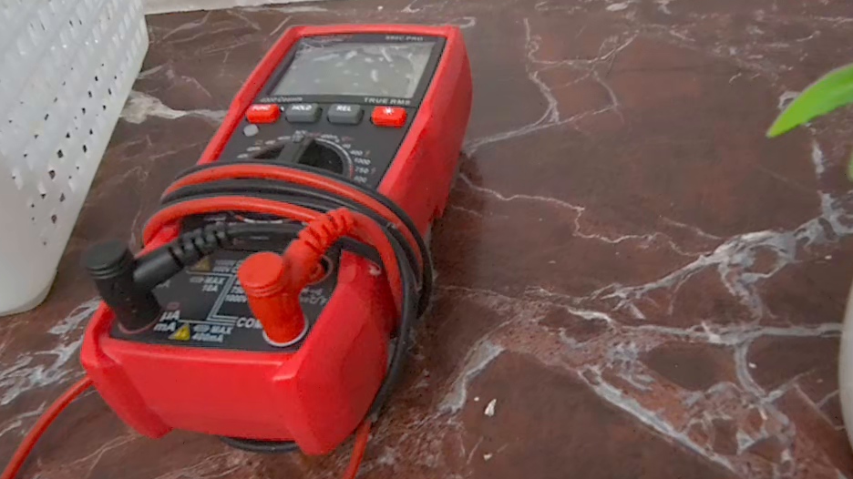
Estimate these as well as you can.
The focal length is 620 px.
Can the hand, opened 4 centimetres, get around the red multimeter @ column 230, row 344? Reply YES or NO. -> NO
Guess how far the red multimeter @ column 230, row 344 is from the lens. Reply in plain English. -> That's 15.4 centimetres.
